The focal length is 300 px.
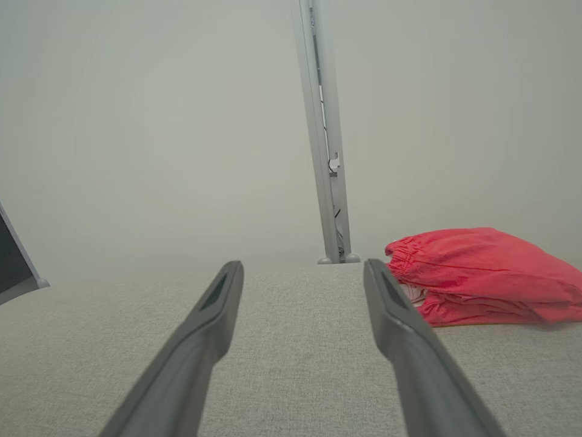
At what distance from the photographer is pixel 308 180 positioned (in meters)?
0.724

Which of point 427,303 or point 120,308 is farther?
point 120,308

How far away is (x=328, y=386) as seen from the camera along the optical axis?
0.238m

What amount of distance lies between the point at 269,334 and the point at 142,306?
22.7cm

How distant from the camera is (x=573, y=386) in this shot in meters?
0.199

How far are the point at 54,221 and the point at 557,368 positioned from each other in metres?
1.155

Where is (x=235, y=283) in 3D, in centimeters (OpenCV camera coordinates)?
(-1.8, 2.2, 9.7)

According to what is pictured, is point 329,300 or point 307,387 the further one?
point 329,300

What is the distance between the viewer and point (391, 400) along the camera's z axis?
0.707 ft

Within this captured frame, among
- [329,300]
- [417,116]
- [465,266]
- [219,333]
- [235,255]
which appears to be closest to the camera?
[219,333]

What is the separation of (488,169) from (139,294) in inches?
28.87

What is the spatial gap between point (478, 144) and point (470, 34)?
0.690 feet

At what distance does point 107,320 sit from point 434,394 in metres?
0.467

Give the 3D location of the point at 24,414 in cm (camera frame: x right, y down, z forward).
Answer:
(-25.5, 18.6, 26.4)

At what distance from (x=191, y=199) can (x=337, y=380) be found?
2.161ft

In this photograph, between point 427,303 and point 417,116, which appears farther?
point 417,116

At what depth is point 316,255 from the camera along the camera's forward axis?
2.554ft

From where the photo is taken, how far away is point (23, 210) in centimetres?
90.6

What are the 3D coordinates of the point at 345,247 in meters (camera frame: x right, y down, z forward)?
(0.141, 0.078, 0.769)

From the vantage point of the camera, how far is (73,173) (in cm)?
83.5

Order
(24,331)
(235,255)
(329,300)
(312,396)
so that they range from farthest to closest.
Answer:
(235,255) → (24,331) → (329,300) → (312,396)

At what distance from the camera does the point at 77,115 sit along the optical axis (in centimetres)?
77.8

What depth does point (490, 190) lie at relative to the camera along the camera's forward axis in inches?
25.71
